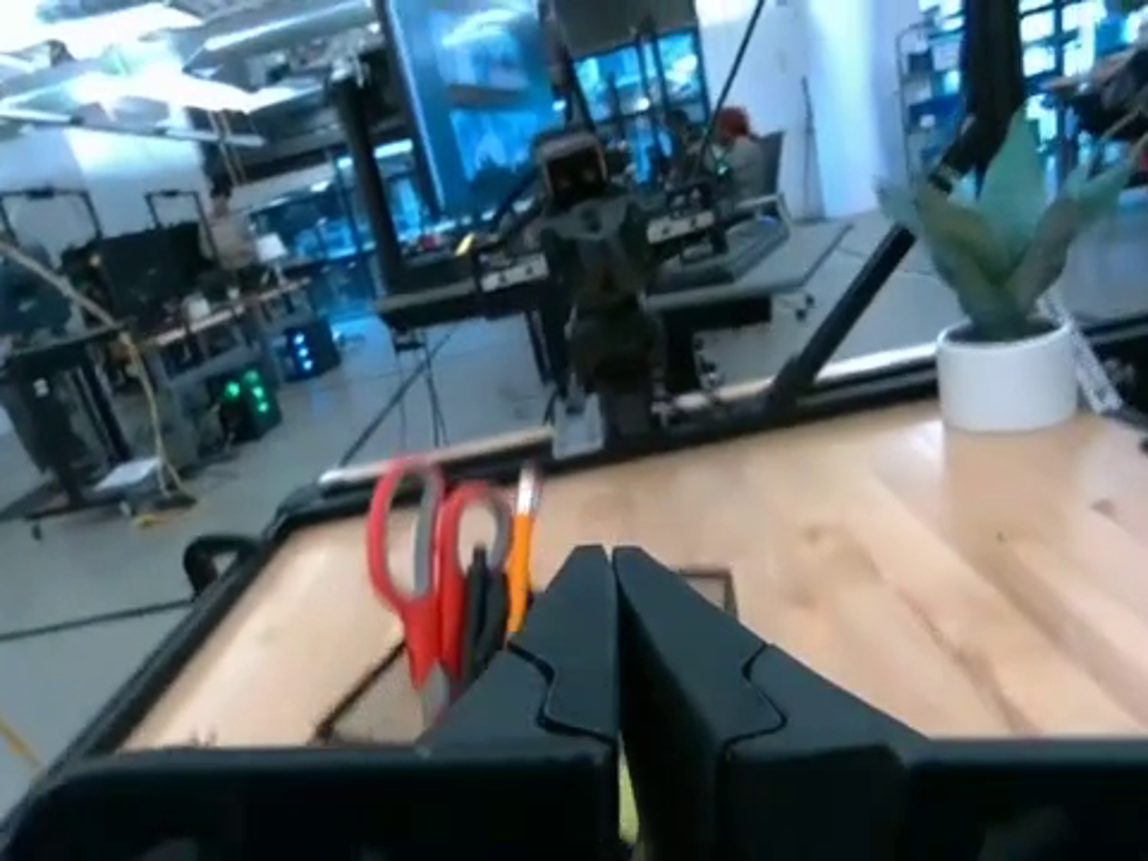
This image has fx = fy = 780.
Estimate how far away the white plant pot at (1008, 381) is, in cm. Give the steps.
Actual size ≈ 7.1 cm
Endpoints: (1008, 343), (1008, 431)
Size in the image = 431 − 343 = 88 px
Distance = focal length × actual size / size in the image = 780 × 7.1 / 88 = 62.9 cm
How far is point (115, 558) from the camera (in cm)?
332.8
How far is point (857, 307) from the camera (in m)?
0.703
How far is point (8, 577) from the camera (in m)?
3.417
